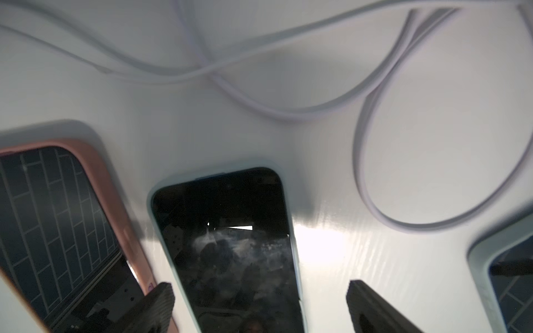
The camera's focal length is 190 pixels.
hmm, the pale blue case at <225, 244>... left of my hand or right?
With respect to the fingers, the pale blue case at <225, 244> is located on the left.
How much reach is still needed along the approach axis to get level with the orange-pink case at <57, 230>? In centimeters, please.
Measured along the approach axis, the fingertips are short of the orange-pink case at <57, 230> by 1.0 cm.
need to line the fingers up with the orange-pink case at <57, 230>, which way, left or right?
To reach the orange-pink case at <57, 230>, the hand has to go left.
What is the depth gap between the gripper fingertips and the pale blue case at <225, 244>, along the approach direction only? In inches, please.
The axial distance from the jaws to the pale blue case at <225, 244> is 0.6 in.
